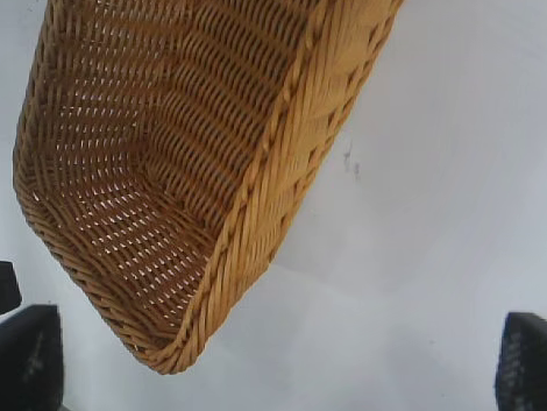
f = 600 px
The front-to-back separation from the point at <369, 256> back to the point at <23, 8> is 0.177 meters.
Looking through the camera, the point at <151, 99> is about 0.386 meters away.
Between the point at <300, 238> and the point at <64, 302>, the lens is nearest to the point at <300, 238>.
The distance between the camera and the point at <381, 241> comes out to 0.305 meters.
